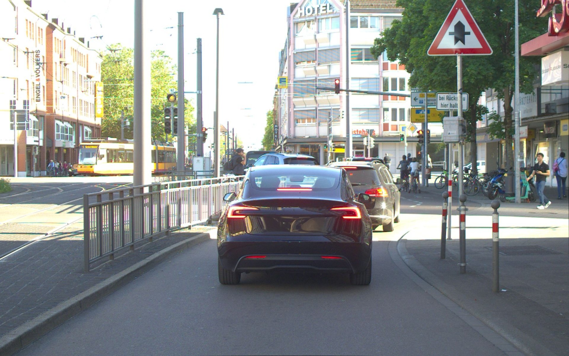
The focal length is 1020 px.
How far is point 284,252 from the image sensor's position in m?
11.3

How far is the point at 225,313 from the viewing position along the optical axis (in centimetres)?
1011

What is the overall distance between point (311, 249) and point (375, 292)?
38.2 inches

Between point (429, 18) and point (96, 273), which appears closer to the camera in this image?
point (96, 273)

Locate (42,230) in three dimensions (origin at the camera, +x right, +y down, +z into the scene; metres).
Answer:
(-4.69, 1.10, 19.84)

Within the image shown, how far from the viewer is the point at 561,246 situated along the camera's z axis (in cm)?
1699

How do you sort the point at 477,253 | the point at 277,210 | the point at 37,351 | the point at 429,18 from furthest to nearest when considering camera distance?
the point at 429,18, the point at 477,253, the point at 277,210, the point at 37,351

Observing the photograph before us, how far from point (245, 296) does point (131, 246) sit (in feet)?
11.9

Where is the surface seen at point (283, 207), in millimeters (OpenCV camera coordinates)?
(8, 362, 11167)

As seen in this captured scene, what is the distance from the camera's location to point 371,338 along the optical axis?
28.8 ft

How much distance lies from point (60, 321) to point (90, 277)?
293 centimetres

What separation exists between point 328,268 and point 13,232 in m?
9.71

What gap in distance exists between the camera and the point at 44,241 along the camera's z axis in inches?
702

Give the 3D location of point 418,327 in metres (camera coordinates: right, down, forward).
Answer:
(1.24, 1.39, 9.26)

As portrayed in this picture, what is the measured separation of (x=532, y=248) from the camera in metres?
16.6

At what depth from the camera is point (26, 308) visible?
31.3ft

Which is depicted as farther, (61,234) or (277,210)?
(61,234)

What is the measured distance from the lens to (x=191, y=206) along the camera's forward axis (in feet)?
62.4

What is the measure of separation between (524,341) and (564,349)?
47 centimetres

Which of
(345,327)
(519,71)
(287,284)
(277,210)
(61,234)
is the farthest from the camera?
(519,71)

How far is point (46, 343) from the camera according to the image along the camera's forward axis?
842cm

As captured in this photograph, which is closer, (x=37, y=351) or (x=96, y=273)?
(x=37, y=351)

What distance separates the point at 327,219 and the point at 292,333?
8.94 feet
